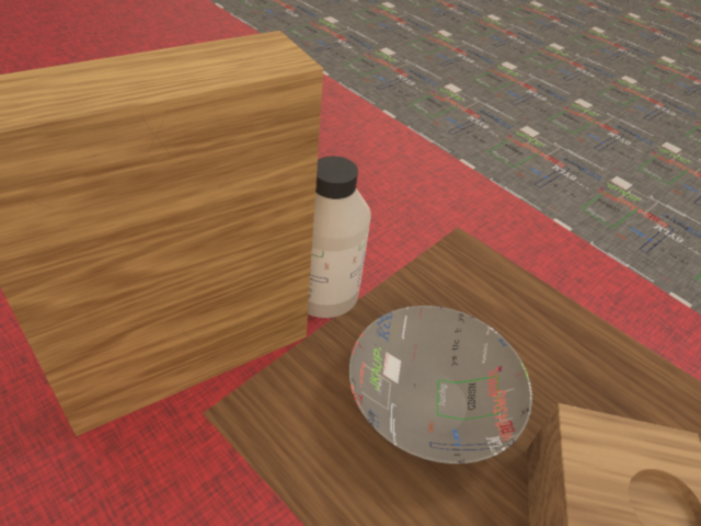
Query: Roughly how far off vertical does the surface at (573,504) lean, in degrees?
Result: Approximately 90°.
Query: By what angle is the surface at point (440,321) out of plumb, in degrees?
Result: Approximately 43°.
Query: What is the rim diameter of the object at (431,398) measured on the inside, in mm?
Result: Approximately 115 millimetres.
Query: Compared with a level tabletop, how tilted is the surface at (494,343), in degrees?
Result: Approximately 51°.
